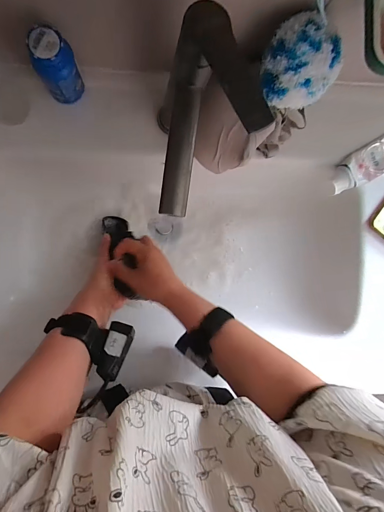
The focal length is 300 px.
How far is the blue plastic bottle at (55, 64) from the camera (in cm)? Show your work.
Edge pixels: (32, 27), (80, 98)
Physical span: about 10.5 cm
Apparent span = sqrt((80 - 32)^2 + (98 - 27)^2) = 86 px
Depth = focal length * physical span / apparent span = 300 * 10.5 / 86 = 36.6 cm
